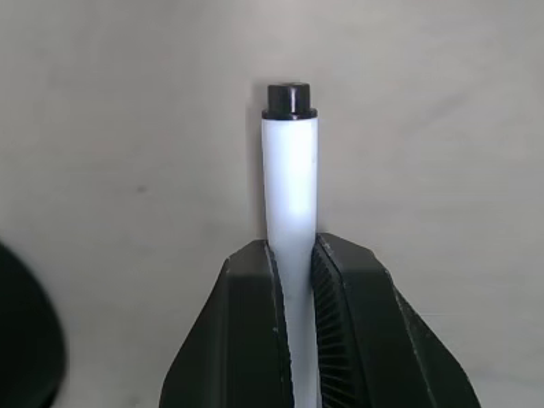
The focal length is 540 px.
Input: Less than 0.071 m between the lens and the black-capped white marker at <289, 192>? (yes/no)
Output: no
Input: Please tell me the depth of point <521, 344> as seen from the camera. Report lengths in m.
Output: 0.092
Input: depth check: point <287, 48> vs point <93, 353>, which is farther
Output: point <93, 353>
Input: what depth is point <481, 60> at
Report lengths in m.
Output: 0.080
